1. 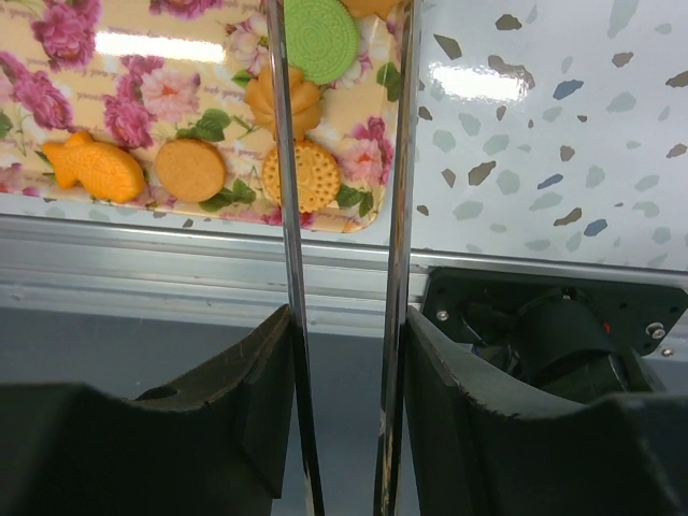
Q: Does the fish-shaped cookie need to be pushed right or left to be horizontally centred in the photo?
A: Right.
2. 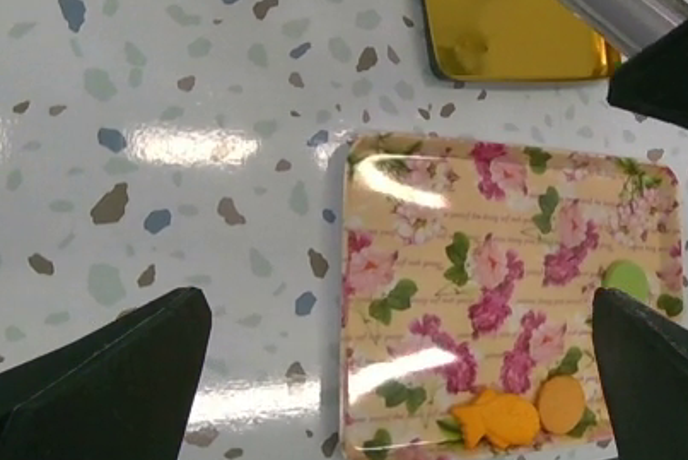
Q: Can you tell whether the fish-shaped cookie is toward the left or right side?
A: Right.
